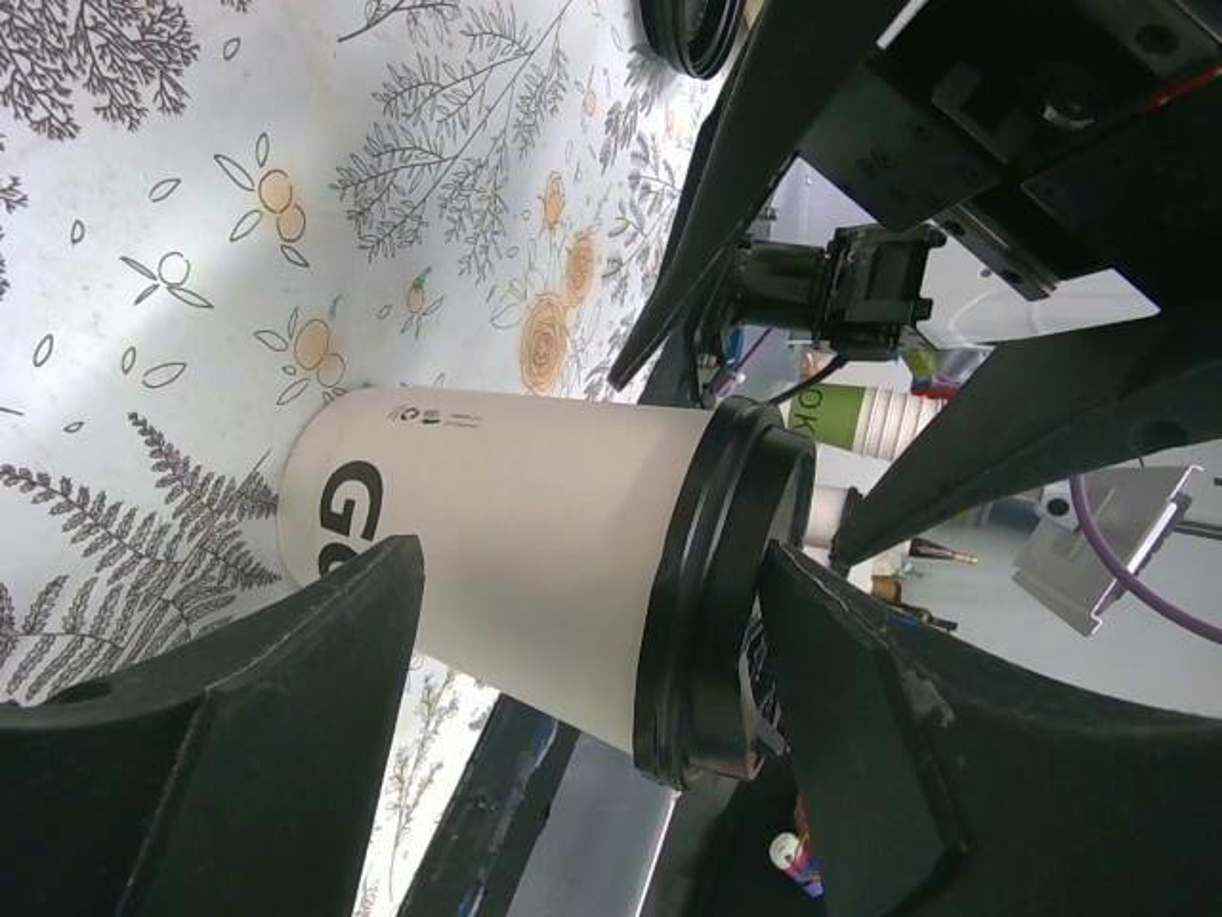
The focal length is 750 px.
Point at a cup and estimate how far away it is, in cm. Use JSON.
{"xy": [587, 530], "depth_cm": 14.5}
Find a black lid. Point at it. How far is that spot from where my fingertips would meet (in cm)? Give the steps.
Where the fingertips would meet: pixel (589, 556), depth ≈ 14.9 cm
Black lid: pixel (745, 495), depth ≈ 14.2 cm
Forward = object depth − fingertip depth = 14.2 − 14.9 = -0.7 cm
Right of the fingertips ≈ 3.0 cm
Down from the fingertips ≈ -1.2 cm
Total distance = √(forward² + right² + down²) = √((-0.7)² + 3.0² + (-1.2)²) = 3.3 cm
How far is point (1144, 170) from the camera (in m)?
0.128
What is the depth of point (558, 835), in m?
0.455
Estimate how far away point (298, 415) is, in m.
0.187
